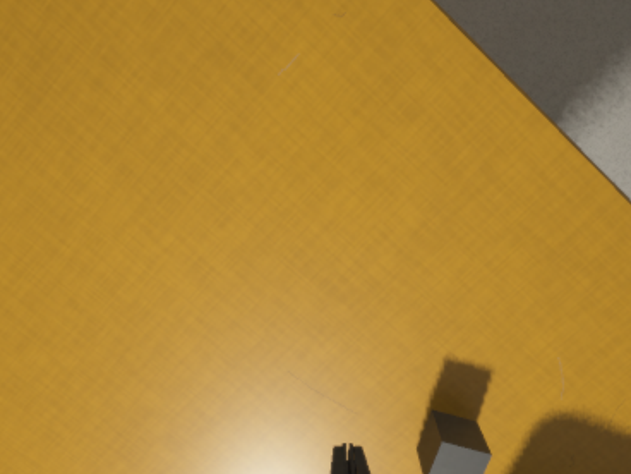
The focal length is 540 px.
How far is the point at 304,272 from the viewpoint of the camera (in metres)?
0.30

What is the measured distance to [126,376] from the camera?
318 mm

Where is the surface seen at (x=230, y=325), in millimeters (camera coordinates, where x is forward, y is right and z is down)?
(307, -49, 49)

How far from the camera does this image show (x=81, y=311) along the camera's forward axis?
305 mm

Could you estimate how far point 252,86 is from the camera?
0.873 feet

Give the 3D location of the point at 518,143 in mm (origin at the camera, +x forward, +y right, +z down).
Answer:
(274, 103, -48)

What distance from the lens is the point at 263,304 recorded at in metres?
0.30

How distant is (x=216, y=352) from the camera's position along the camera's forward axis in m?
0.31

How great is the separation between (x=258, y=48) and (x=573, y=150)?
0.17 meters

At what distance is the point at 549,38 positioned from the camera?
1112mm

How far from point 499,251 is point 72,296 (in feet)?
0.78

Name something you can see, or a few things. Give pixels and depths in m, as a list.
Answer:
- cube (453, 452): 0.297 m

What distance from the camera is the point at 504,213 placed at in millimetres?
285
